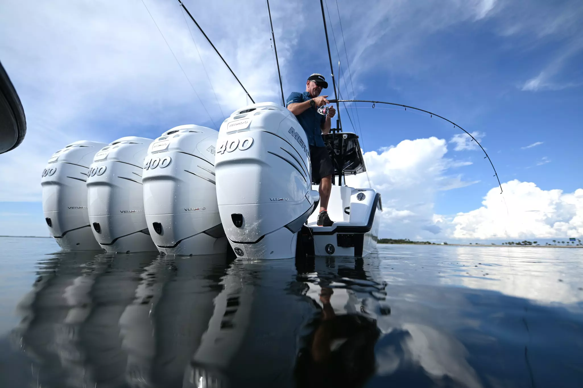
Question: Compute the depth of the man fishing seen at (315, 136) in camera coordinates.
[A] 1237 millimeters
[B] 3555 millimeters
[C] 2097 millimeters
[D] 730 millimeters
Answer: B

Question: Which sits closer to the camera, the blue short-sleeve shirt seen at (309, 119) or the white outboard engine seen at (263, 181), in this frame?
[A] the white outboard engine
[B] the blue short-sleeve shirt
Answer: A

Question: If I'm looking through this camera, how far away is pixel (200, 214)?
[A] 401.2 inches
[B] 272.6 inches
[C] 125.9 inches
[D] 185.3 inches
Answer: C

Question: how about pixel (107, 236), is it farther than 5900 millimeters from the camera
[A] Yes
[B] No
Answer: B

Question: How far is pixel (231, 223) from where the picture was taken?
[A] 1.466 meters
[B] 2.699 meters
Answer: B

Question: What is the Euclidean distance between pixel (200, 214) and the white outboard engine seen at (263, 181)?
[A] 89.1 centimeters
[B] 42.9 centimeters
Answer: A

